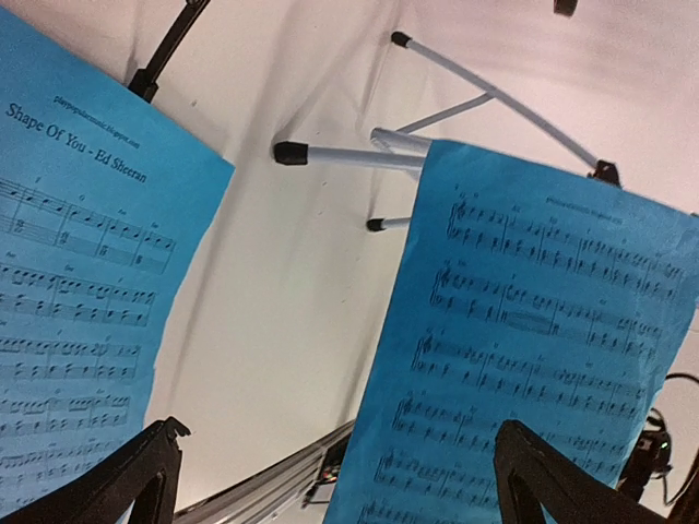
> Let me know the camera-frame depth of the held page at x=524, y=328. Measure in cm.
18.4
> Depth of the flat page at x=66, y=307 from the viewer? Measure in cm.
15.5
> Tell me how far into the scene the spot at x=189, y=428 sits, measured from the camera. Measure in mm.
275
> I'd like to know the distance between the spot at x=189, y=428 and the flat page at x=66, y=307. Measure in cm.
17.0
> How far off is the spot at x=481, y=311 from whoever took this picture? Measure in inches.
7.4
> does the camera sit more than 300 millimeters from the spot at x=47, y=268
Nope
